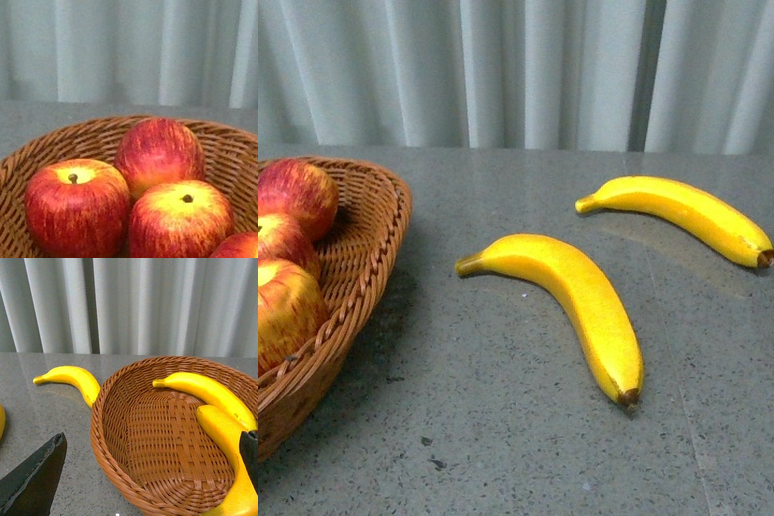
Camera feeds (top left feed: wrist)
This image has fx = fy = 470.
**Question:** What's the z-distance of the point at <83, 237> from the camera?
**Answer:** I'd say 28.2 cm.

**Question:** Give the depth of the point at <242, 67> relative to the camera.
**Answer:** Depth: 64.6 cm.

**Question:** In terms of distance from the camera, does the point at <242, 32> exceed the point at <176, 206>? Reply YES or NO.
**Answer:** YES

**Question:** Which one is more in the foreground, the point at <204, 35> or the point at <65, 248>?
**Answer:** I'd say the point at <65, 248>.

**Question:** What's the z-distance of the point at <199, 65> from the camera?
**Answer:** Estimated at 66.0 cm.

